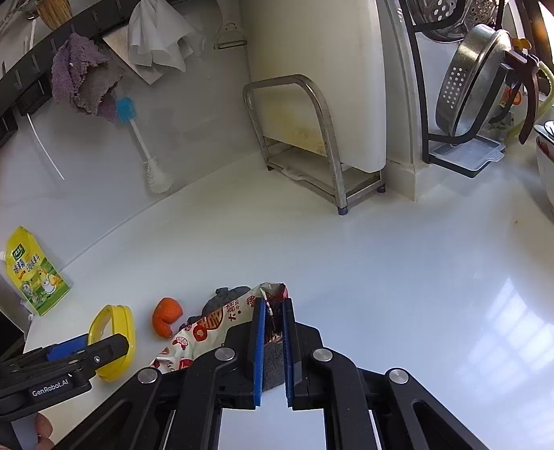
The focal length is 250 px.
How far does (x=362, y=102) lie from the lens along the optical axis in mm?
185

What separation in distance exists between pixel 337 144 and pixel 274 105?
0.136 m

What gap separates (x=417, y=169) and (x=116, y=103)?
430mm

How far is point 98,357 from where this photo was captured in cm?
12.0

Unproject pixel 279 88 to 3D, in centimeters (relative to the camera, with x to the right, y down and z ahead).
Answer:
(0.4, -17.4, 27.6)

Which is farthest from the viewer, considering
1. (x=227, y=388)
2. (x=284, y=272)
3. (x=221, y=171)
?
(x=221, y=171)

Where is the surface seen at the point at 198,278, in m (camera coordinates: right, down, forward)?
(-0.093, 0.062, 0.274)

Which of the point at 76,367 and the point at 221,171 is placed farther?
the point at 221,171

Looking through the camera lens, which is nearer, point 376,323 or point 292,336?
point 292,336

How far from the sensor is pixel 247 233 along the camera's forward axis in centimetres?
31.7

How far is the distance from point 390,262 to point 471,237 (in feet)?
0.347

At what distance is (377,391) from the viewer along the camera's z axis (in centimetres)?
5.7

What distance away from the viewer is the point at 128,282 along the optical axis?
31.1cm

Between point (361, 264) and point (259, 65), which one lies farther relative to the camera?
point (259, 65)

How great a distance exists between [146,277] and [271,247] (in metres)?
0.185

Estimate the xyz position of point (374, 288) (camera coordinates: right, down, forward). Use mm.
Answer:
(86, 55, 200)

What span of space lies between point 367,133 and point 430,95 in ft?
0.371

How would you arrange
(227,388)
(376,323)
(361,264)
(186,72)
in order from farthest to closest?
(186,72) → (361,264) → (376,323) → (227,388)

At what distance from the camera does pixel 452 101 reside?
175mm

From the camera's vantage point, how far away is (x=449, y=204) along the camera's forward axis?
0.827 feet

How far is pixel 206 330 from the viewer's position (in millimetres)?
135

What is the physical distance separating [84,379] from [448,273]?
0.299 metres

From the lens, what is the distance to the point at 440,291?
17.4 centimetres
